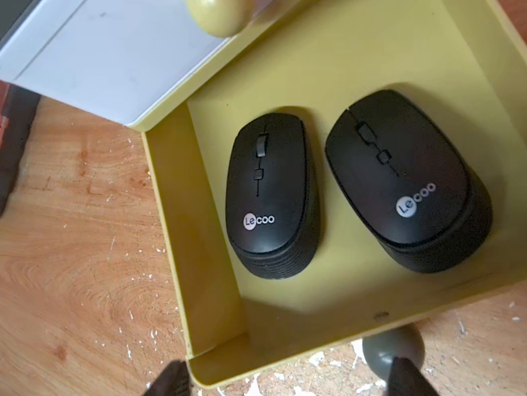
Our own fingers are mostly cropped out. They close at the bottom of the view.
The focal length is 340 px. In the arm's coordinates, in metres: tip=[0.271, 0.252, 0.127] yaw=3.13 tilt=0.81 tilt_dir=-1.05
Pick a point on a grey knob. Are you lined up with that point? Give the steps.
Grey knob: pixel (390, 346)
Spot straight below the gripper: (354, 342)
Gap right in the picture ~ 0.010 m
Gap up in the picture ~ -0.004 m
Picture right, in the arm's axes = (cos(yaw), sin(yaw)) = (cos(3.13), sin(3.13)) = (-1.000, 0.012)
Picture up, in the arm's axes = (-sin(yaw), cos(yaw)) = (-0.012, -1.000)
Move = gap right * picture right + gap up * picture up = 0.010 * (-1.000, 0.012) + (-0.004) * (-0.012, -1.000) = (-0.010, 0.004) m
New position = tip + move = (0.271, 0.252) + (-0.010, 0.004) = (0.261, 0.256) m
Length of the move = sqrt((-0.010)**2 + 0.004**2) = 0.011 m
Lined up (within 0.02 m)? 0.011 < 0.02, so yes
